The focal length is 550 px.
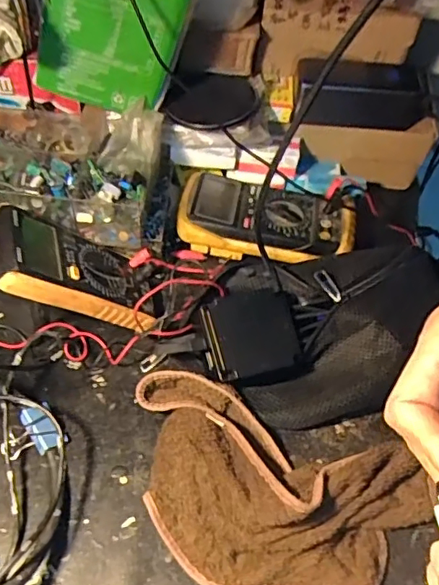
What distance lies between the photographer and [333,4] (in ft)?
2.06

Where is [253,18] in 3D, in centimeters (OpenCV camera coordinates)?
(3.1, -28.3, 62.8)

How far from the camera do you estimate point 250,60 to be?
0.65 metres

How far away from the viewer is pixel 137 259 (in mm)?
569

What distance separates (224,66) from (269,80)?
0.06 metres

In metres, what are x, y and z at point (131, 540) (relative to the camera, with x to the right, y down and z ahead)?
(-0.072, 0.204, 0.423)

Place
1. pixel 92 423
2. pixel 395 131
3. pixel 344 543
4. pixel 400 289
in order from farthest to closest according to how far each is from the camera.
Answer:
1. pixel 395 131
2. pixel 400 289
3. pixel 92 423
4. pixel 344 543

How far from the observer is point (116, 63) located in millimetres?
549

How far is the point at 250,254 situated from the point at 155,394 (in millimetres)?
202

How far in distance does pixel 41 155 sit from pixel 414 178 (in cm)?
44.5

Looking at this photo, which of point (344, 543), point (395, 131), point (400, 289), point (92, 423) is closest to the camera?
point (344, 543)

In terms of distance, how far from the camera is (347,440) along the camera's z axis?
0.50 metres

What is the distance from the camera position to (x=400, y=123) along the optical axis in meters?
0.68

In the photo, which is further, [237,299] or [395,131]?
[395,131]

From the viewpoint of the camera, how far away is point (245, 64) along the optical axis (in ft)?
2.13

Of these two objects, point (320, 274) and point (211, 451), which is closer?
point (211, 451)

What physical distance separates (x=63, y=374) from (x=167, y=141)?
288mm

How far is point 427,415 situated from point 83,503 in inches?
12.07

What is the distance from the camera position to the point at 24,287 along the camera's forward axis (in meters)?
0.45

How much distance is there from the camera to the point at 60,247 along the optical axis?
0.50 metres

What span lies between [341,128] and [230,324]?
0.31 meters

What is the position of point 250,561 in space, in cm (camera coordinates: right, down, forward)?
(2.4, 21.0, 40.8)

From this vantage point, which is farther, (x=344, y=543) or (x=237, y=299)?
(x=237, y=299)
